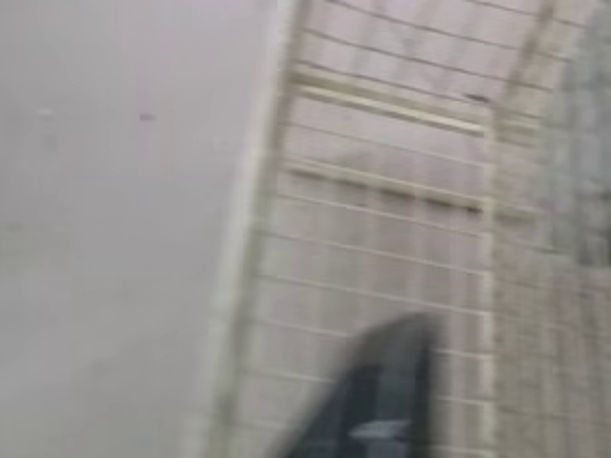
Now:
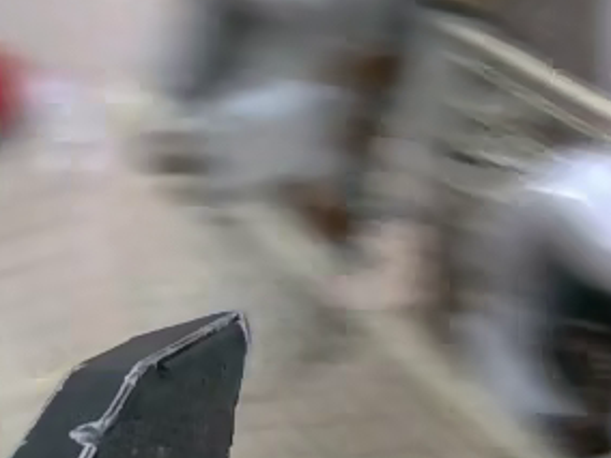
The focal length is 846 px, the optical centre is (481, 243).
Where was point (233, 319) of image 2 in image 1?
on the gripper
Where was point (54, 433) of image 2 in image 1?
on the gripper
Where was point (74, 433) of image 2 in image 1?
on the gripper
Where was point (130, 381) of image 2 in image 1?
on the gripper
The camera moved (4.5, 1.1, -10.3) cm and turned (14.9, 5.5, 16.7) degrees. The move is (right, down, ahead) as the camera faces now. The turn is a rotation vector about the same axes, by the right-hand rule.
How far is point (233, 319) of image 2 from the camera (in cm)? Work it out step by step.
Same point in image 1: it moves with the camera, so can't triangulate
Depth ≈ 9.8 cm
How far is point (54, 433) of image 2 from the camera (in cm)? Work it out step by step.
Same point in image 1: it moves with the camera, so can't triangulate
Depth ≈ 6.8 cm
